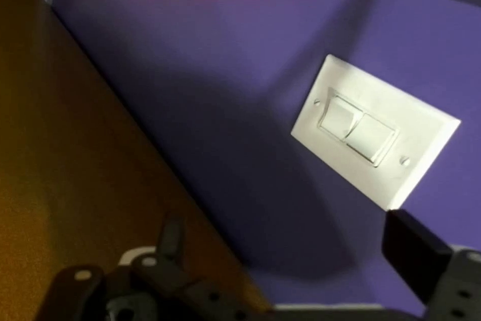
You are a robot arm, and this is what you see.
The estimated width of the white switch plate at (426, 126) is 0.079 metres.
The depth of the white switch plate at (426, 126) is 0.255 metres.
